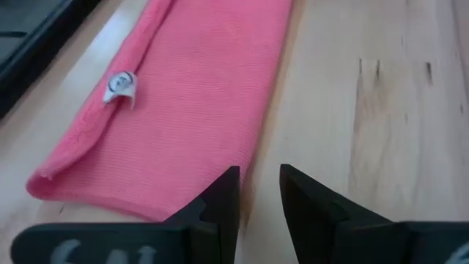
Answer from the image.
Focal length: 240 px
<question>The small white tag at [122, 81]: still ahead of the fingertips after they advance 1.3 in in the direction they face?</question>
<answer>yes</answer>
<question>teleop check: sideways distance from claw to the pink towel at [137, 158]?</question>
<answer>2.8 in left</answer>
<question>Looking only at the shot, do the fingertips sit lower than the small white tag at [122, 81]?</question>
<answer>yes</answer>
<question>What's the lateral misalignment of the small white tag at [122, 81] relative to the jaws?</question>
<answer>3.4 in left</answer>
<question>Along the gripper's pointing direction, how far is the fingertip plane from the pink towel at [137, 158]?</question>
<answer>1.4 in</answer>
